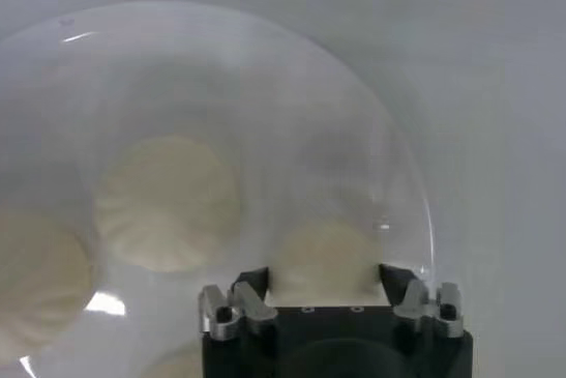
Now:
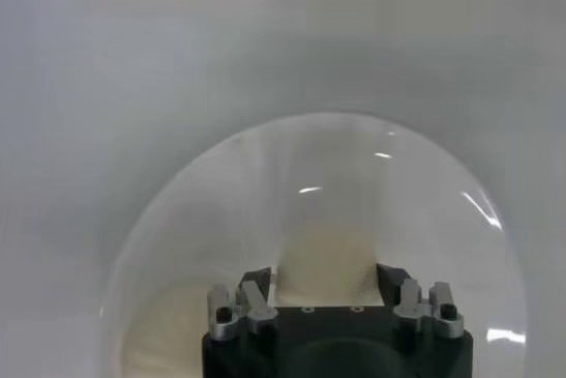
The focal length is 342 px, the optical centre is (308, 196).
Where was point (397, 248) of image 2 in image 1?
[287, 182]
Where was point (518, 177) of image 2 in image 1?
[436, 113]
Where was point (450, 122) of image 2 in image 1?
[358, 41]
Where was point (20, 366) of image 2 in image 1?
out of view
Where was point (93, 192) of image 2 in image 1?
out of view
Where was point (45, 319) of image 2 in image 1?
out of view
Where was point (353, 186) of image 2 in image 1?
[231, 103]
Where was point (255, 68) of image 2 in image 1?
out of view
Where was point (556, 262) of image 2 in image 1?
[473, 212]
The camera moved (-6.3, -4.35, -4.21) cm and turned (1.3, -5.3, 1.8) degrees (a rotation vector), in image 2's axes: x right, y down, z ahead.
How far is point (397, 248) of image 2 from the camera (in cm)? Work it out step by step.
In image 1: (287, 182)
Lens distortion: small
Without the rotation = (287, 182) rotated by (-1.3, 5.3, -1.8) degrees = (318, 190)
Shift in x = 318 - 397 = -79 px
Pixels from centre = 318 - 308 = 10 px
Depth = (focal length · move right - pixels from centre · move ahead) / shift = (342 · (-6.3) - 10 · (-4.21)) / (-79) = (-2154.6 - (-42.1)) / (-79) = -2112.5 / (-79) = 26.7 cm
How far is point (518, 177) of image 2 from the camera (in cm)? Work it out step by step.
In image 1: (436, 113)
Lens distortion: small
Without the rotation = (436, 113) rotated by (-1.3, 5.3, -1.8) degrees = (470, 113)
Shift in y = 113 - 177 = -64 px
Pixels from centre = 113 - 196 = -83 px
Depth = (focal length · move down - pixels from centre · move ahead) / shift = (342 · (-4.35) - (-83) · (-4.21)) / (-64) = (-1487.7 - 349.43) / (-64) = -1837.13 / (-64) = 28.7 cm
